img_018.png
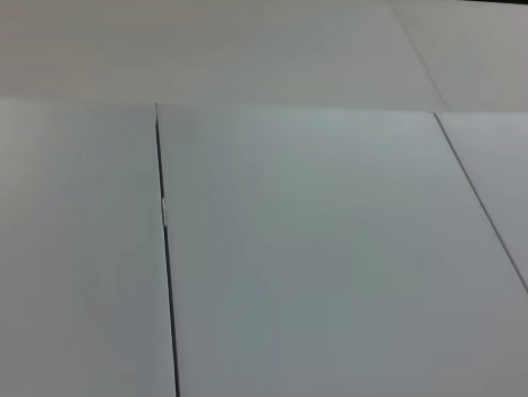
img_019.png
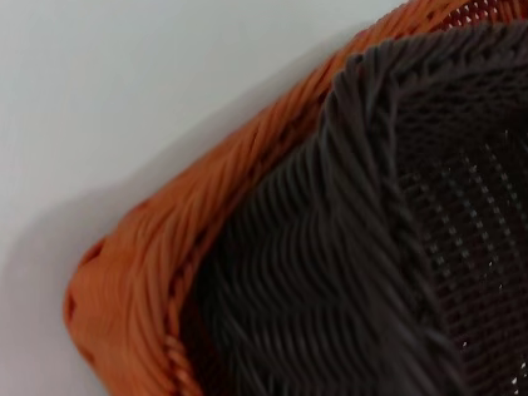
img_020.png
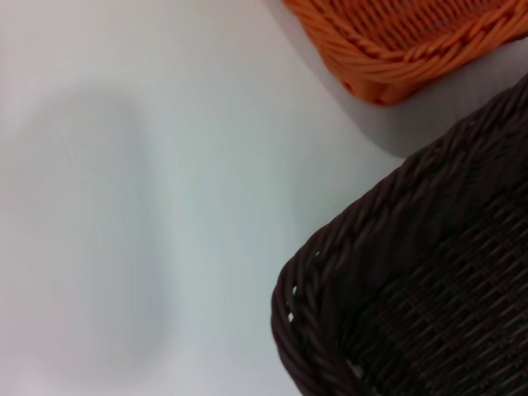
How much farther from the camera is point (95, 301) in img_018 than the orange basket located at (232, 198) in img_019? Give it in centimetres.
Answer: 42.6 centimeters
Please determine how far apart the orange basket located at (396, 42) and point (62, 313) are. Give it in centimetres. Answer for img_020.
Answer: around 25.5 centimeters
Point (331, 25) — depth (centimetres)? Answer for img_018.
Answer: around 117.0 centimeters
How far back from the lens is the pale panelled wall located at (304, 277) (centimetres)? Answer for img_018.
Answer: around 72.6 centimeters
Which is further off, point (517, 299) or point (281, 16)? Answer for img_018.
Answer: point (281, 16)
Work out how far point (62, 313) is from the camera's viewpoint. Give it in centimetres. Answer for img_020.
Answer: around 27.7 centimeters
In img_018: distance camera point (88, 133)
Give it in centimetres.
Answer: around 84.7 centimeters
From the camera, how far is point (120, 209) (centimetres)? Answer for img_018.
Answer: around 75.8 centimeters
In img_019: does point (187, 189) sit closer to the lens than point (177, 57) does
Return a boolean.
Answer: true
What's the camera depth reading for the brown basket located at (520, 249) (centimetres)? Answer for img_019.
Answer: around 43.2 centimeters
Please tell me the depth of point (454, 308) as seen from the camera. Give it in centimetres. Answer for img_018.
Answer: around 72.7 centimeters
